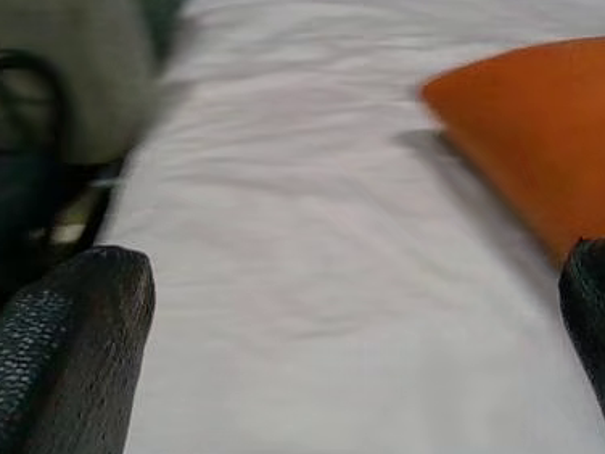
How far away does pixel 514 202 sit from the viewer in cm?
41.5

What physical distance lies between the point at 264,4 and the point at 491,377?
0.66 metres

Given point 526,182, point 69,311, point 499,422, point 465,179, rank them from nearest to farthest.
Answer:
point 69,311 < point 499,422 < point 526,182 < point 465,179

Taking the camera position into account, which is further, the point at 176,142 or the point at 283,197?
the point at 176,142

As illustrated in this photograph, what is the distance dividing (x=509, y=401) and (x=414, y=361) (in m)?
0.06

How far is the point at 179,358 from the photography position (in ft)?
1.38

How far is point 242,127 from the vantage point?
641 mm

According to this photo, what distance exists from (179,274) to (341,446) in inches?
7.59

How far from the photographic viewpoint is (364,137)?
59.0 centimetres

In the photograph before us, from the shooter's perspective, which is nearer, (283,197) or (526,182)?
(526,182)

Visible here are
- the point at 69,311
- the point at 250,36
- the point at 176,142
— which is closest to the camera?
the point at 69,311

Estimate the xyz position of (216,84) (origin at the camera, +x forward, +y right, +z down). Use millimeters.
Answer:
(735, -96, -160)

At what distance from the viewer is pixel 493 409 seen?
343 mm

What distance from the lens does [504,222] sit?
1.505 feet

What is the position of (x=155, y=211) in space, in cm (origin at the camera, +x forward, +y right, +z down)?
(55.4, -12.3, -1.3)

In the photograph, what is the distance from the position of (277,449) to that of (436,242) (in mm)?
187

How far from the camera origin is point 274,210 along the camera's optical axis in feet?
1.73

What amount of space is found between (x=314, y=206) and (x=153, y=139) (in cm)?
23.4

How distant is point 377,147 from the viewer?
1.876 feet

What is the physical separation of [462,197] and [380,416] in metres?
0.20

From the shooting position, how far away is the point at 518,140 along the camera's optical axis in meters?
0.42

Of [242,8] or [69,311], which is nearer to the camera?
[69,311]

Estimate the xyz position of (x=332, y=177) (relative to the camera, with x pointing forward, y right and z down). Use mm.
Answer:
(548, 25, -41)
